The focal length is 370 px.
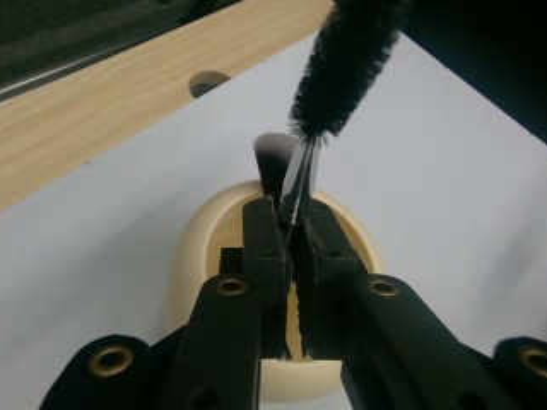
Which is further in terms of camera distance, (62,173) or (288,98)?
(288,98)

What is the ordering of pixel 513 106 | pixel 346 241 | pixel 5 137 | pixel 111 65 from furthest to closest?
pixel 513 106
pixel 111 65
pixel 5 137
pixel 346 241

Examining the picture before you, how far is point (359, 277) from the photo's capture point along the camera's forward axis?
0.256 feet

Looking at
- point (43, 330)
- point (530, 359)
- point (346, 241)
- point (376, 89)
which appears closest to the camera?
point (530, 359)

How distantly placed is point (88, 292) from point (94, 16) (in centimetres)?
128.0

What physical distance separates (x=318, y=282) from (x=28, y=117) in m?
0.306

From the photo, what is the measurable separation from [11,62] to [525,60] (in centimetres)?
122.9

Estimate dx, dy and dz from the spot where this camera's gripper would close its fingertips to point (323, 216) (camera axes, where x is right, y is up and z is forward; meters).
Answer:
(0.011, 0.004, -0.008)

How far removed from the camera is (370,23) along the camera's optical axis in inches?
2.80

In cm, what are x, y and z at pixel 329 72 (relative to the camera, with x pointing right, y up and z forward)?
(1.2, 2.8, 7.9)

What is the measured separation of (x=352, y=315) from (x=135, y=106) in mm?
304

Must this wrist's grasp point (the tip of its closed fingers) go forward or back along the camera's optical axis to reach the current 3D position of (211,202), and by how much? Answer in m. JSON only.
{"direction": "forward", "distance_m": 0.056}

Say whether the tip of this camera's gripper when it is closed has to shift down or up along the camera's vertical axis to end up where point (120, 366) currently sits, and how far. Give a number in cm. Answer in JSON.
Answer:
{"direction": "down", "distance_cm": 1.7}

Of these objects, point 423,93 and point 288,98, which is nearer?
point 288,98

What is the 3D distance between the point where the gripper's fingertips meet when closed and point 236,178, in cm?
18.2

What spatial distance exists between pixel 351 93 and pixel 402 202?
0.267 m

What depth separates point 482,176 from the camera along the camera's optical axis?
375mm

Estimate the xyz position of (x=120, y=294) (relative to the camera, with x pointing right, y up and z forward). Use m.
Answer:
(-0.096, -0.056, 0.227)

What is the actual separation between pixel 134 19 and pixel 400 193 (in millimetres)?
1245

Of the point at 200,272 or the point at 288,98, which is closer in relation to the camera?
the point at 200,272

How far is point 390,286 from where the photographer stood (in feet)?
0.246

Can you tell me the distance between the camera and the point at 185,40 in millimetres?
377

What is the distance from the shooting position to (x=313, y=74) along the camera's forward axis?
0.082 metres

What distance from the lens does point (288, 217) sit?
0.354 feet

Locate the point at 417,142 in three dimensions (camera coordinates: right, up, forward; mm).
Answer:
(141, 61, 372)

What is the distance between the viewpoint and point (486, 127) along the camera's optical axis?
41.3 cm

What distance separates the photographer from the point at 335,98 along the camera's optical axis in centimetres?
8.2
